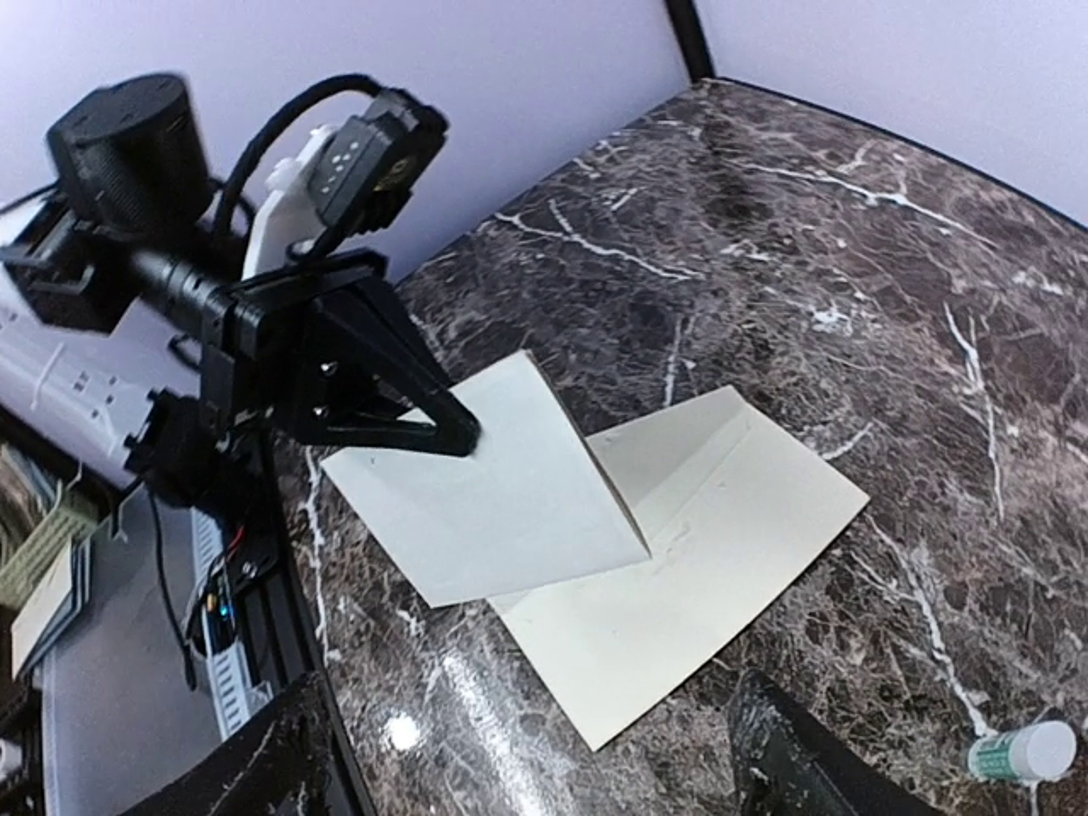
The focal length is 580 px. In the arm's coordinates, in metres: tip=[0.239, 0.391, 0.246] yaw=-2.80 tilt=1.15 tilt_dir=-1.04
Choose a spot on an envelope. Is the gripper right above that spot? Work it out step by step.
Envelope: pixel (735, 505)
Going straight down, the gripper lands at: (699, 758)
Gap right in the image ≈ 0.041 m
Gap up in the image ≈ 0.147 m
Image right, in the arm's axes = (cos(yaw), sin(yaw)) = (cos(-2.80), sin(-2.80)) = (-0.942, -0.335)
Image up, in the arm's axes = (-sin(yaw), cos(yaw)) = (0.335, -0.942)
Move = gap right × image right + gap up × image up = 0.041 × (-0.942, -0.335) + 0.147 × (0.335, -0.942) = (0.011, -0.152) m
Target = tip + move = (0.239, 0.391) + (0.011, -0.152) = (0.250, 0.239) m
Distance to move = √(0.011² + (-0.152)²) = 0.152 m
Lined up (within 0.02 m)? 0.152 ≥ 0.02, so no
